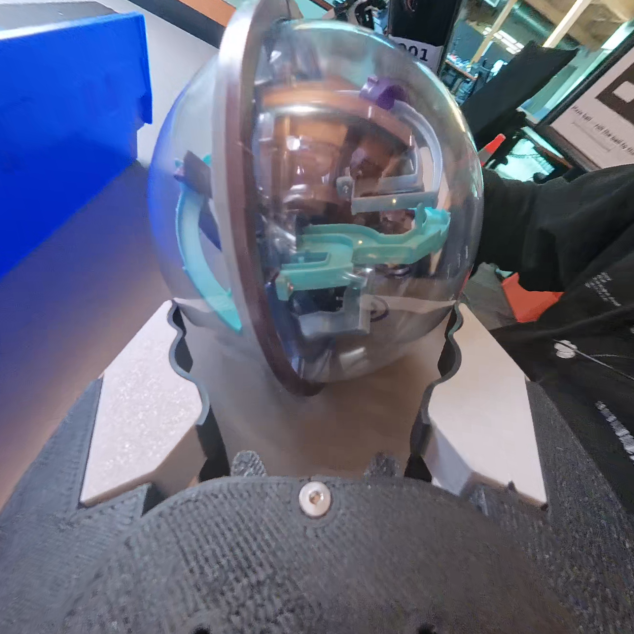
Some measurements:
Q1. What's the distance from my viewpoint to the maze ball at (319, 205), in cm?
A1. 8.3 centimetres.

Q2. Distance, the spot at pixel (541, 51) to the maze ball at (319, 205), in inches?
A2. 50.6 inches.

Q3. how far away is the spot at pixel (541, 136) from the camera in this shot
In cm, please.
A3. 60.9 centimetres.

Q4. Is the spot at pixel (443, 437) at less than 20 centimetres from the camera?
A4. Yes.

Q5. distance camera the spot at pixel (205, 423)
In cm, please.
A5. 6.9 centimetres.

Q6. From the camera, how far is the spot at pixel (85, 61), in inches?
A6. 5.8 inches.

